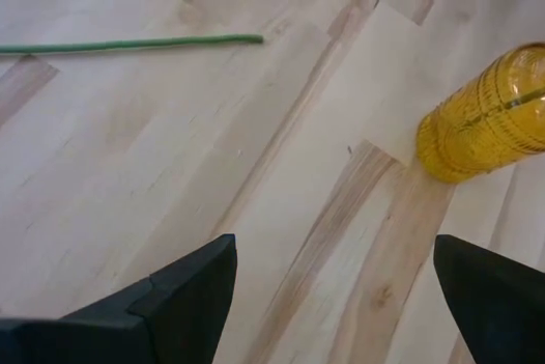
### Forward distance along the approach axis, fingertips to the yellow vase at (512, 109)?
About 9.2 centimeters

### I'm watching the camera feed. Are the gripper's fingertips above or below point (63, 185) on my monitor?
Below

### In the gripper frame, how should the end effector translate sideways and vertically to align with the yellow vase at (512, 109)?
10.3 centimeters to the right; 3.4 centimeters up

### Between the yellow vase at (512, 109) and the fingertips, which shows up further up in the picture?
The yellow vase at (512, 109)

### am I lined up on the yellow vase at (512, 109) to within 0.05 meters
Nope

